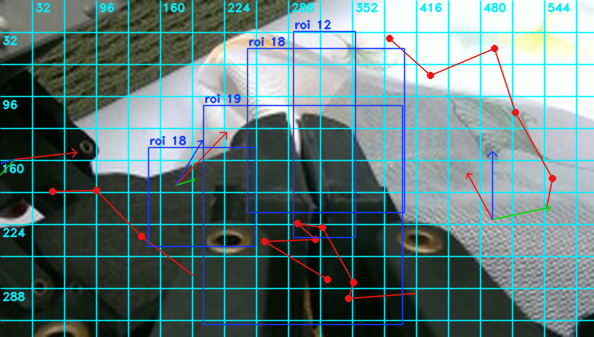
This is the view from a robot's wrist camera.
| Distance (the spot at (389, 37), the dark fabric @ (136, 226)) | 254 millimeters. |
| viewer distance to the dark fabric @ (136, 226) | 167 millimeters. |
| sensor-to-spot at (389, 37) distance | 366 millimeters. |
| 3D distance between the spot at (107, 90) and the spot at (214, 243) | 299 millimeters. |
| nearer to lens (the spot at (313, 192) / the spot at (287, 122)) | The spot at (313, 192). |
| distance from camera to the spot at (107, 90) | 340 millimeters. |
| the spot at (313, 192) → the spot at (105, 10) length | 86 millimeters. |
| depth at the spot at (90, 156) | 187 millimeters. |
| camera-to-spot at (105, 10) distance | 135 millimeters. |
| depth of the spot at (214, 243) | 72 millimeters. |
